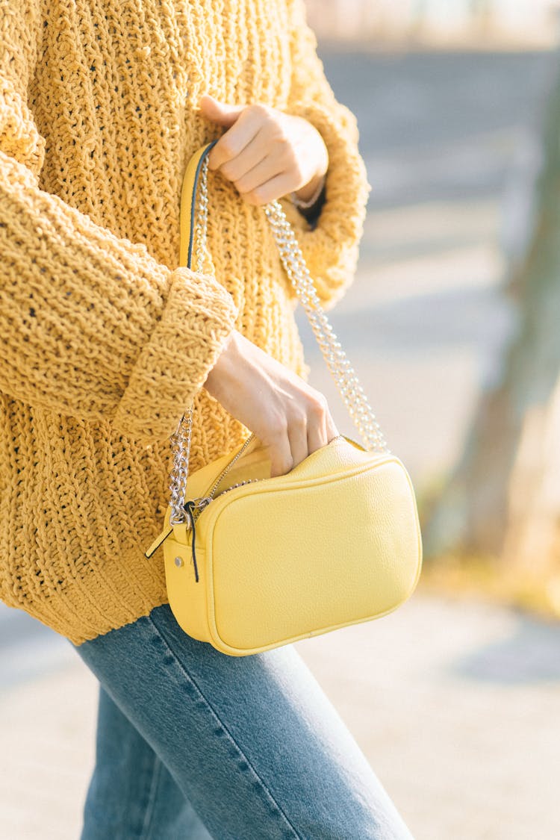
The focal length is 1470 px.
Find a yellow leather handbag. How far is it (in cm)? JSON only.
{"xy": [289, 518], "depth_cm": 122.0}
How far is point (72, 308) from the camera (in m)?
1.16
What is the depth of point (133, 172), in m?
1.26
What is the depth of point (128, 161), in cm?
125.4
